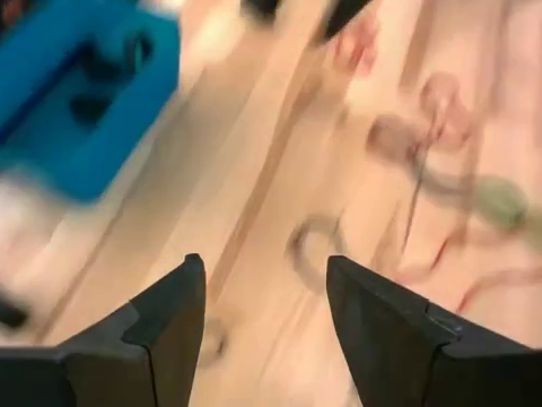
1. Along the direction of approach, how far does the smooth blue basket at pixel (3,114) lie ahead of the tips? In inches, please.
About 9.2 inches along the axis.
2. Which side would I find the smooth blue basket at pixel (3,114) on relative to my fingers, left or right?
It's left for the smooth blue basket at pixel (3,114).
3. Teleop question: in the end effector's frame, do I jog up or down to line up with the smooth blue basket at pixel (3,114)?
In the gripper's frame, pointing straight at the smooth blue basket at pixel (3,114) requires the gripper to move up.
